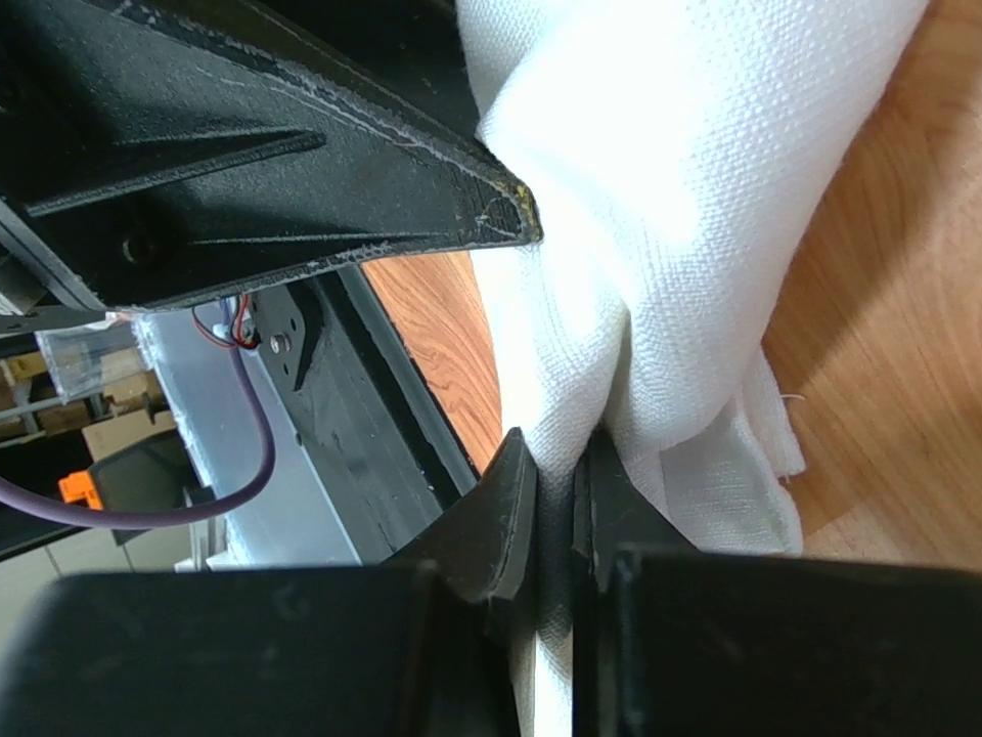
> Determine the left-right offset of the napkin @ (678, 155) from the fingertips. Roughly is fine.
right: 2 centimeters
